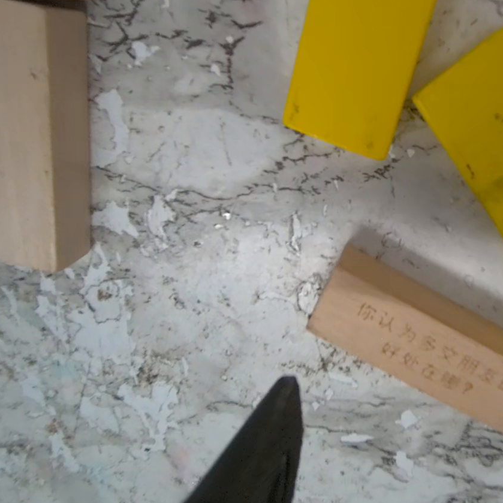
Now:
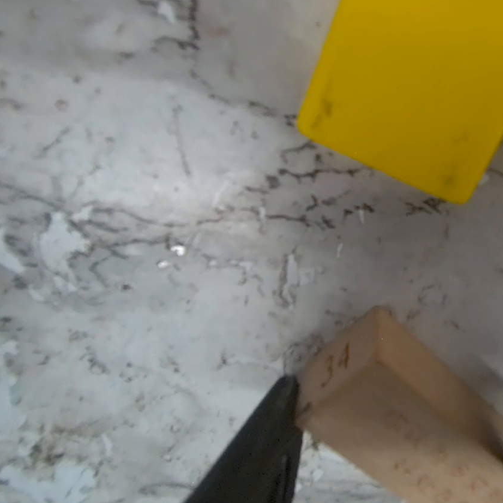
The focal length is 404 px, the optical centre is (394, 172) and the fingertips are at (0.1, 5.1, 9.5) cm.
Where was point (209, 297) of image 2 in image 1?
[246, 248]
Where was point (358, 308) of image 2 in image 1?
[341, 250]
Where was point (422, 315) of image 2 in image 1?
[386, 255]
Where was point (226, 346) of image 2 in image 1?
[259, 285]
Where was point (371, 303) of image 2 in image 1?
[347, 243]
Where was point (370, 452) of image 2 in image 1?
[361, 343]
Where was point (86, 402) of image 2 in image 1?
[172, 332]
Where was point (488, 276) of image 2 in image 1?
[428, 223]
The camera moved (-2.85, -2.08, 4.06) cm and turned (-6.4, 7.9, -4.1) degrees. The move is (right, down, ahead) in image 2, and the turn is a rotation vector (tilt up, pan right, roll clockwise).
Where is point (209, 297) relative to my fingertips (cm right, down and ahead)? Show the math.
Match in image 1: (246, 248)
Lens distortion: small
Corrected for the turn = (246, 248) rotated by (6.4, -7.9, 4.1) degrees = (178, 192)
Shift in y = 192 − 297 = -105 px
Pixels from centre = 192 − 172 = 20 px
Depth = (focal length × move down − pixels from centre × move ahead) / shift = (404 × (-2.08) − 20 × 4.06) / (-105) = (-840.32 − 81.2) / (-105) = -921.52 / (-105) = 8.8 cm
Right of the camera ≈ -4.0 cm
Down from the camera ≈ 2.5 cm
From the fingertips = (right, down, depth) − fingertips = (-4.0, 2.5, 8.8) − (0.1, 5.1, 9.5) = (-4.1, -2.6, -0.7) cm
Between the fingers? no
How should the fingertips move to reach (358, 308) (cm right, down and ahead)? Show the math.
Match in image 1: (341, 250)
Lens distortion: small
Corrected for the turn = (341, 250) rotated by (6.4, -7.9, 4.1) degrees = (280, 199)
Shift in y = 199 − 308 = -109 px
Pixels from centre = 199 − 172 = 27 px
Depth = (focal length × move down − pixels from centre × move ahead) / shift = (404 × (-2.08) − 27 × 4.06) / (-109) = (-840.32 − 109.62) / (-109) = -949.94 / (-109) = 8.7 cm
Right of the camera ≈ -0.8 cm
Down from the camera ≈ 2.7 cm
From the fingertips = (right, down, depth) − fingertips = (-0.8, 2.7, 8.7) − (0.1, 5.1, 9.5) = (-0.9, -2.4, -0.8) cm
Between the fingers? no
